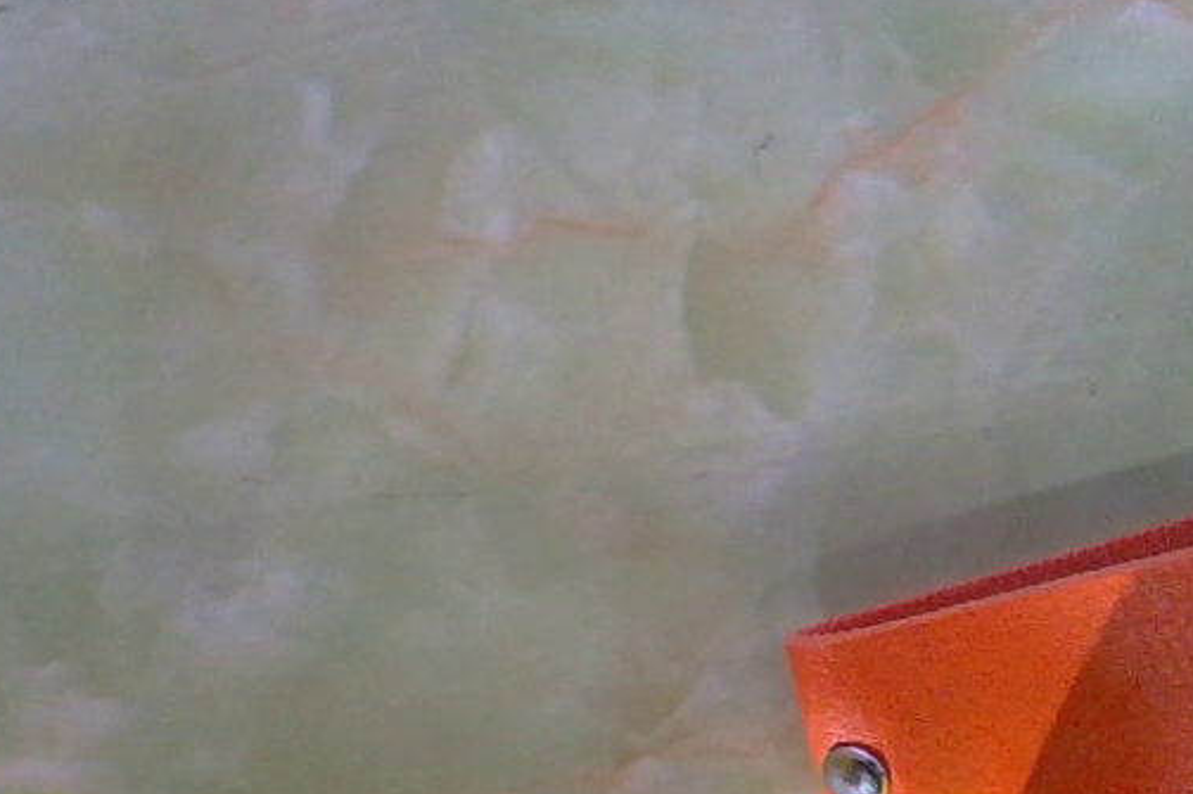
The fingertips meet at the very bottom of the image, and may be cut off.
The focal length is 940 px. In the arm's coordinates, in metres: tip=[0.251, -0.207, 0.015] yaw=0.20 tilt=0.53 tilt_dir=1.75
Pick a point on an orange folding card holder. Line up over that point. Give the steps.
Orange folding card holder: pixel (1113, 676)
Going straight down, the gripper lands at: (546, 776)
Error right in the picture: about 0.055 m
Error up in the picture: about 0.013 m
Picture right, in the arm's axes = (cos(yaw), sin(yaw)) = (cos(0.20), sin(0.20)) = (0.980, 0.199)
Picture up, in the arm's axes = (-sin(yaw), cos(yaw)) = (-0.199, 0.980)
Move = error right * picture right + error up * picture up = 0.055 * (0.980, 0.199) + 0.013 * (-0.199, 0.980) = (0.051, 0.024) m
Goal = tip + move = (0.251, -0.207) + (0.051, 0.024) = (0.302, -0.183) m
Distance to move = sqrt(0.051^2 + 0.024^2) = 0.056 m
Lined up to begin with (within 0.02 m)? 0.056 >= 0.02, so no
